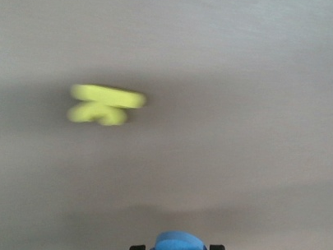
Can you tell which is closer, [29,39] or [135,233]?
[29,39]

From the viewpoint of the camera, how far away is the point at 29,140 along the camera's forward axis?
204 millimetres

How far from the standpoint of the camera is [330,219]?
201 millimetres

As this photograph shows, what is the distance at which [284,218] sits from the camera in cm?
20.3

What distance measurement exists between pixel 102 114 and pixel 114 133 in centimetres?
1.4

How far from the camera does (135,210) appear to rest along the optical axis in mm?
209

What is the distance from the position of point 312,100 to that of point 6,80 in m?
0.182

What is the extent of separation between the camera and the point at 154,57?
18.9 centimetres

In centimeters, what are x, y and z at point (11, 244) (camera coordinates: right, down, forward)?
(-10.5, 8.1, 22.0)

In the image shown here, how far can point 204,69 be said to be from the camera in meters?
0.188

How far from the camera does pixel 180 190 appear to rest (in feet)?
0.670

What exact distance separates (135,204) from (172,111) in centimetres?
6.6

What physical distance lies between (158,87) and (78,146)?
0.205 feet

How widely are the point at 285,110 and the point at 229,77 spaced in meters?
0.040

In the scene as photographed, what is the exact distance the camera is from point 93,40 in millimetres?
189

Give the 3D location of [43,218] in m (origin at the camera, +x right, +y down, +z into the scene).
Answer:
(-0.081, 0.062, 0.215)

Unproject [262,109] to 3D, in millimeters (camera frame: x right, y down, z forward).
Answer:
(59, -9, 190)

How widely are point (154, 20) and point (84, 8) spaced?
40 mm

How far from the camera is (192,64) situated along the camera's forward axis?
188mm

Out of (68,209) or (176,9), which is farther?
(68,209)

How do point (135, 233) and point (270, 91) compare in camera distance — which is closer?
point (270, 91)
